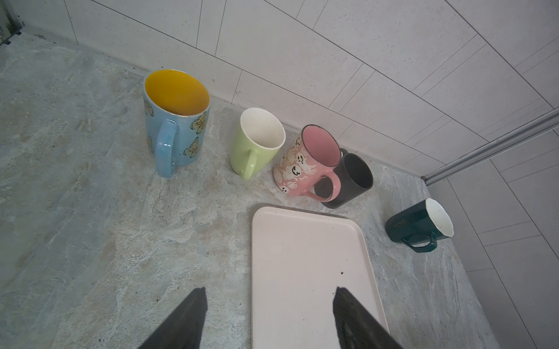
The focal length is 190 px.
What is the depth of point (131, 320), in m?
0.231
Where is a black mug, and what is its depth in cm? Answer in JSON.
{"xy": [352, 184], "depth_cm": 38.1}
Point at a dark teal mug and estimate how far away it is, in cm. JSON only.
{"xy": [422, 224], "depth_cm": 42.6}
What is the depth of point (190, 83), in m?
0.291
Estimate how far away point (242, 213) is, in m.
0.355
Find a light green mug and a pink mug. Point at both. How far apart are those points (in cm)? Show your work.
Light green mug: at (261, 128), depth ≈ 36.0 cm
Pink mug: at (311, 158), depth ≈ 32.5 cm
Offset across the image ≈ 10.2 cm
Depth offset = 36.0 − 32.5 = 3.5 cm
Total distance = √(offset across the image² + depth offset²) = √(10.2² + 3.5²) = 10.8 cm
